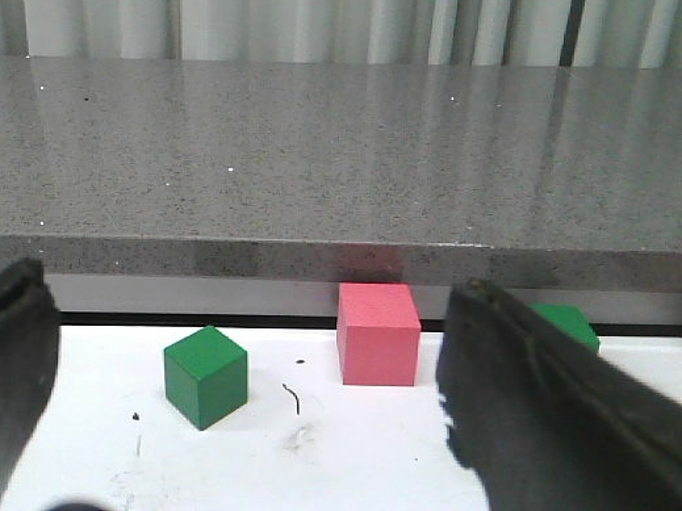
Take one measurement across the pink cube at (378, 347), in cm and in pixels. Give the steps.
Real span ≈ 8.1 cm
Endpoints: (378, 284), (378, 384)
Apparent span = 384 - 284 = 100 px
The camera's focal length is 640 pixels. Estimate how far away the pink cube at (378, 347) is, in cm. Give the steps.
Depth = focal length · real span / apparent span = 640 · 8.1 / 100 = 51.8 cm
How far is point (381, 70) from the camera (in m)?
1.11
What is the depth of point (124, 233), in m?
0.58
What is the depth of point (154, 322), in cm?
61.4
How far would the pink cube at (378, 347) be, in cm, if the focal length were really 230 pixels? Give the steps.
Depth = focal length · real span / apparent span = 230 · 8.1 / 100 = 18.6 cm
